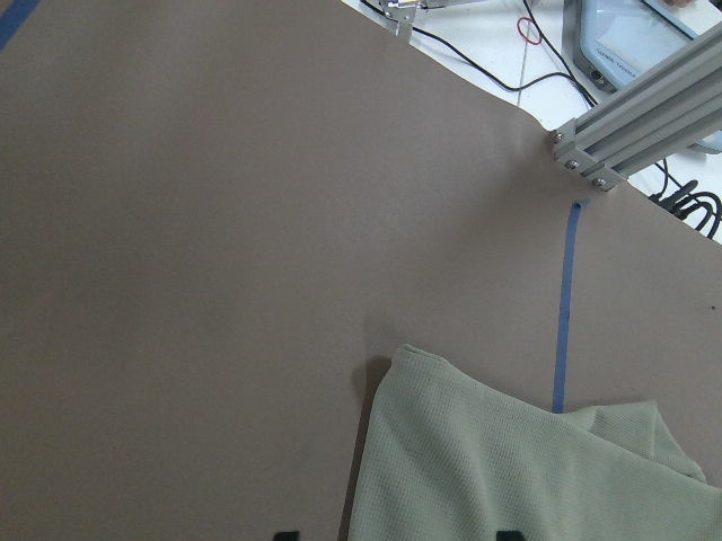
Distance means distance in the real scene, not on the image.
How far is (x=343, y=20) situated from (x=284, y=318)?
233mm

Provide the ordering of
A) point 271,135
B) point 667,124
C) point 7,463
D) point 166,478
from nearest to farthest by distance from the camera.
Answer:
point 7,463, point 166,478, point 271,135, point 667,124

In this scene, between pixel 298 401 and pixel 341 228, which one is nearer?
pixel 298 401

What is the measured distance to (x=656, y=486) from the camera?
0.387m

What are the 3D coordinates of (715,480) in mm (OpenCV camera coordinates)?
(287, 168, 422)

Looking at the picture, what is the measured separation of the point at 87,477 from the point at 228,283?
0.112 meters

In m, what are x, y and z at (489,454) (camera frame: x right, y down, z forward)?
(0.080, 0.114, 0.330)

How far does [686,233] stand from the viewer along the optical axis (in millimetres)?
512

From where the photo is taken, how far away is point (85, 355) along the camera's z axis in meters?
0.245

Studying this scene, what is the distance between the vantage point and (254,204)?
0.309 metres

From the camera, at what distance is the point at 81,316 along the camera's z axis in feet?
0.818

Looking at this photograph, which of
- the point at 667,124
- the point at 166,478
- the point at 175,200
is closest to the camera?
the point at 166,478

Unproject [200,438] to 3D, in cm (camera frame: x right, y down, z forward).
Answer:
(-7.9, 8.1, 25.7)

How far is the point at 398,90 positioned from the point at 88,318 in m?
0.264

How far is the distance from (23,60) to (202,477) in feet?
0.766

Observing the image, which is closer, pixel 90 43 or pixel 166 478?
pixel 166 478

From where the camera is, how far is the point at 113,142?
0.281 m

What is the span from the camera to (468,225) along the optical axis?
15.03 inches

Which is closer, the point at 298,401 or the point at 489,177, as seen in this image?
the point at 298,401

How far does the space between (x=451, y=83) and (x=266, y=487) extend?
1.071ft

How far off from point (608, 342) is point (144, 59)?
0.383m

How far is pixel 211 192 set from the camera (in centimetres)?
29.9

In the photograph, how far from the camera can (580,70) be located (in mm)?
711
